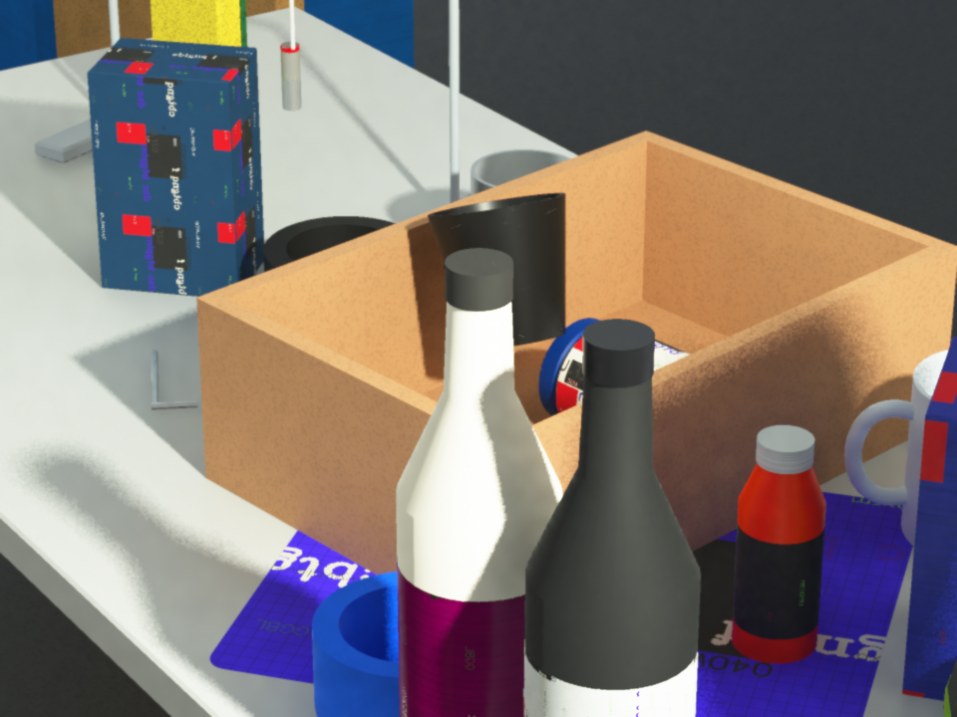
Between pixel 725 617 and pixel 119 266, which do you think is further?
pixel 119 266

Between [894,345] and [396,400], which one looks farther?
[894,345]

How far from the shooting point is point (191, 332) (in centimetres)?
181.8

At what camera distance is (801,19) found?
4.559 meters

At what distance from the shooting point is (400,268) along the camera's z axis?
1.678 m

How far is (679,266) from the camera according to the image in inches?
71.53

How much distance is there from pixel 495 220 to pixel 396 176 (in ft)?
1.519

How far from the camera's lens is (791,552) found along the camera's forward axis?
1424 millimetres

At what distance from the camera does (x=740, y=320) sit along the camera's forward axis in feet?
5.873

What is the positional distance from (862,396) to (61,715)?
4.270ft

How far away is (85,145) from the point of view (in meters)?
2.093

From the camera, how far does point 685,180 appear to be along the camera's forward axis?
178.7cm

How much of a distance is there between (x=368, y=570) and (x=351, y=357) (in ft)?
0.589

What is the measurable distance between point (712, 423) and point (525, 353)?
0.272 metres

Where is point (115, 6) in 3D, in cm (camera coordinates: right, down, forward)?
(-28.0, -27.1, 209.6)

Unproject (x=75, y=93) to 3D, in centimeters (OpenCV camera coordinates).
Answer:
(-32.8, -21.6, 221.5)

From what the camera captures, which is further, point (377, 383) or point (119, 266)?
point (119, 266)
